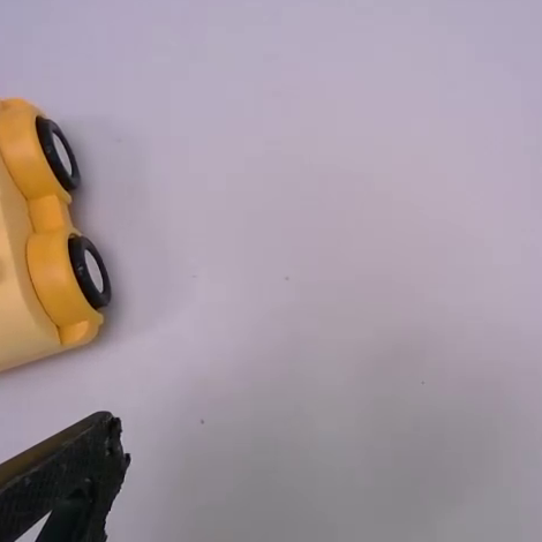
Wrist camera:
Looking at this photo's reflection in a mirror, which side of the picture is the yellow car at (38, 277) on, right or left?
right
Which vertical edge of the picture, left or right, is nearest to the dark-rimmed wheel at (91, 276)?
left
